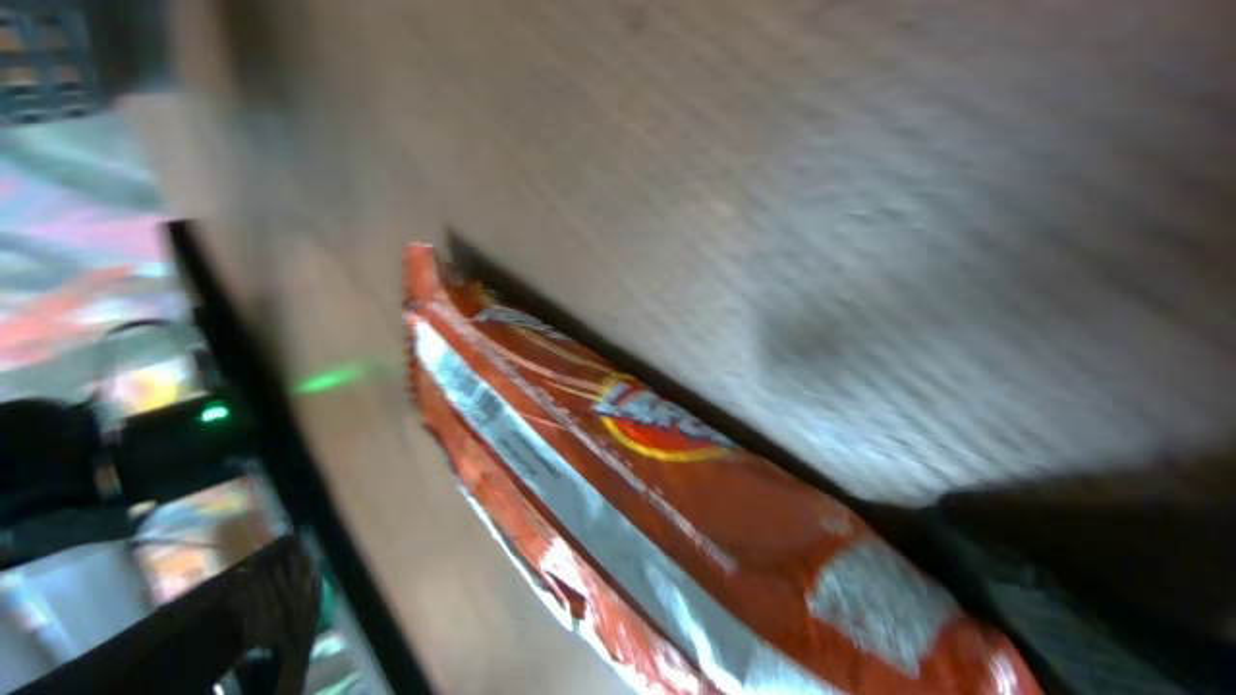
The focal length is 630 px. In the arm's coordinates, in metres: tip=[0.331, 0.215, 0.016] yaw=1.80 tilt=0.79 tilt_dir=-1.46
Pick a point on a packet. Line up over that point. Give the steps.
Packet: at (657, 481)
Where the gripper would land: (665, 538)
Gap right in the picture ≈ -0.008 m
Gap up in the picture ≈ 0.004 m
Picture right, in the arm's axes = (cos(yaw), sin(yaw)) = (cos(1.80), sin(1.80)) = (-0.227, 0.974)
Picture up, in the arm's axes = (-sin(yaw), cos(yaw)) = (-0.974, -0.227)
Move = gap right × picture right + gap up × picture up = -0.008 × (-0.227, 0.974) + 0.004 × (-0.974, -0.227) = (-0.002, -0.009) m
Goal = tip + move = (0.331, 0.215) + (-0.002, -0.009) = (0.329, 0.206) m
Distance to move = √((-0.002)² + (-0.009)²) = 0.009 m
Lined up before the move (within 0.02 m)? 0.009 < 0.02, so yes
